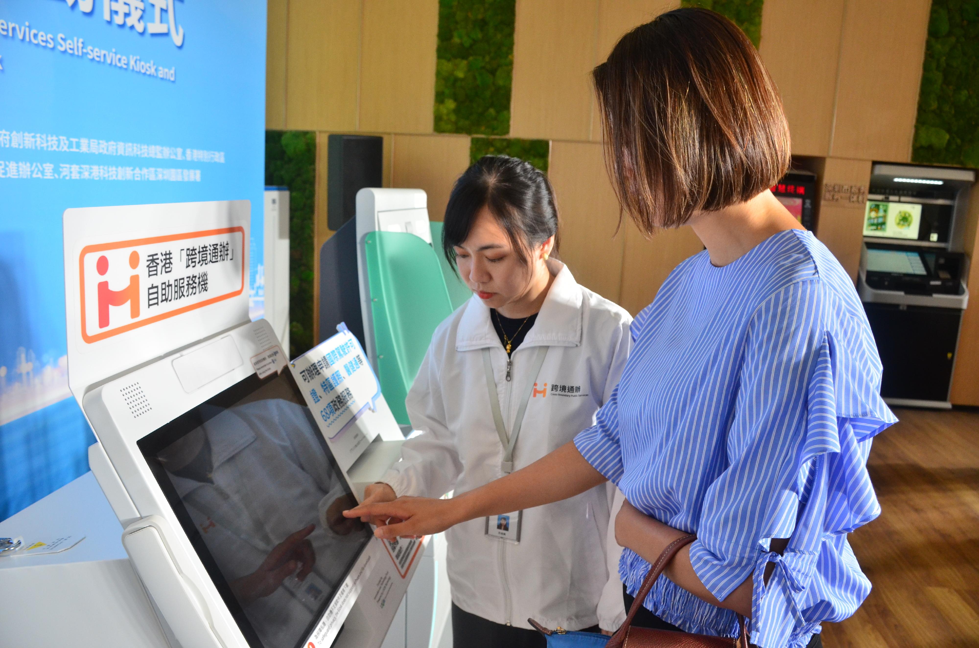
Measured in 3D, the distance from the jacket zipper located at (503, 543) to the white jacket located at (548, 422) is 0.8 ft.
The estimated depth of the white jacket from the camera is 5.9 ft.
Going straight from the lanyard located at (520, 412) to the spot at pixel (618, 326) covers 0.8 ft.
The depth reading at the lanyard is 6.0 ft.
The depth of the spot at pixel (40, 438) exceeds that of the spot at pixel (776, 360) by 3.3 ft.
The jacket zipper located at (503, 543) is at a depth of 6.0 ft.
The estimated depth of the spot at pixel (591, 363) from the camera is 6.0 ft.
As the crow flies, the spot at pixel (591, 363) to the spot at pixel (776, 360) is 2.1 ft.
